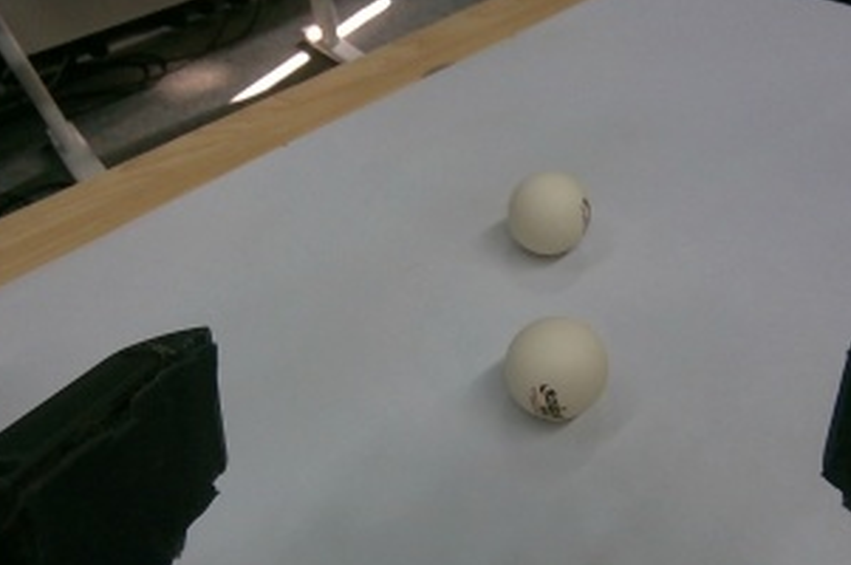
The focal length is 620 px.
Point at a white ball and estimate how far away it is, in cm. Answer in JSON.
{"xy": [555, 363], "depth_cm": 22.5}
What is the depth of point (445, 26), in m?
0.520
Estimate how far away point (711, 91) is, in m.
0.403
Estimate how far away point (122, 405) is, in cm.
6.9
